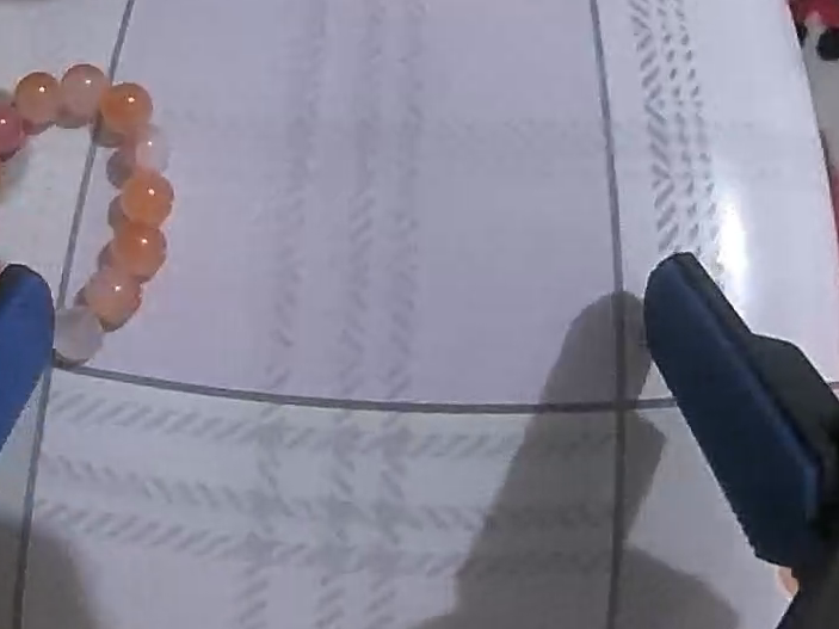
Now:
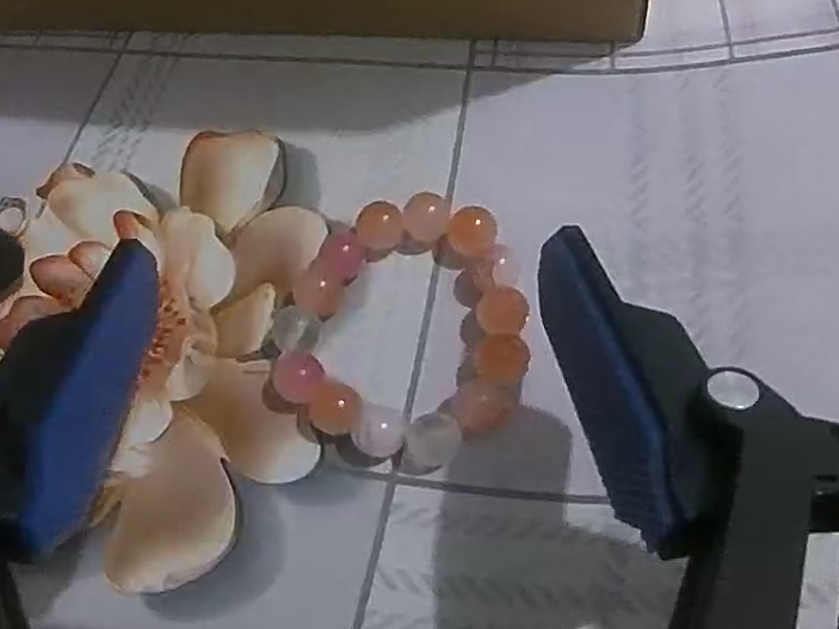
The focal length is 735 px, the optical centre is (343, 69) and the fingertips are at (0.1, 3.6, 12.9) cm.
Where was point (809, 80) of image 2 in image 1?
out of view
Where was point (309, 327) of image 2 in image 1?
out of view
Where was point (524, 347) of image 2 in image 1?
[161, 237]
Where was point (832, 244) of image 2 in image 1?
[514, 148]
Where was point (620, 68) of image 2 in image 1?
out of view
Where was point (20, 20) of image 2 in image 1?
out of view
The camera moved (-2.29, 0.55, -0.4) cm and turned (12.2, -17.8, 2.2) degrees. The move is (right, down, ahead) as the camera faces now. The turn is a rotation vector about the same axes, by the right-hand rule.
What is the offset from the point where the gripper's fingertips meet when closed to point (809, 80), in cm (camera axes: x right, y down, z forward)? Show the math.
Match in image 1: out of view, so can't triangulate
Estimated depth ~ 14.1 cm
Right of the camera ~ 10.5 cm
Down from the camera ~ 0.2 cm
From the fingertips = (right, down, depth) - fingertips = (10.5, 0.2, 14.1) - (0.1, 3.6, 12.9) = (10.4, -3.4, 1.2) cm
If I closed now, would that point be between the fingertips? no
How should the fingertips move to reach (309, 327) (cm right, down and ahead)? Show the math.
Match in image 1: out of view, so can't triangulate
Estimated depth ~ 14.0 cm
Right of the camera ~ -0.7 cm
Down from the camera ~ 5.1 cm
From the fingertips = (right, down, depth) - fingertips = (-0.7, 5.1, 14.0) - (0.1, 3.6, 12.9) = (-0.8, 1.5, 1.1) cm
If I closed now, would that point be between the fingertips? maybe
